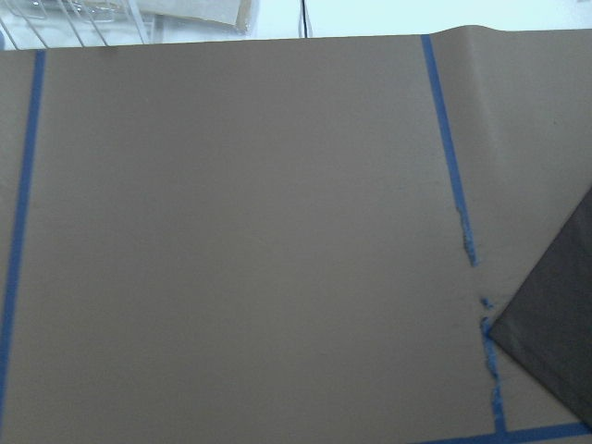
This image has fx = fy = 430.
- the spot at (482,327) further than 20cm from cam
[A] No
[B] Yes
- B
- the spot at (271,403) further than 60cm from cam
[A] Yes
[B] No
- B
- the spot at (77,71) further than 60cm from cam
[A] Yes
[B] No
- B
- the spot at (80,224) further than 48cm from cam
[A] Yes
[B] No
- B
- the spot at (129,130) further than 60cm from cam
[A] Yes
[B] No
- B
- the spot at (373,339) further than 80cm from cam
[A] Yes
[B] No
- B
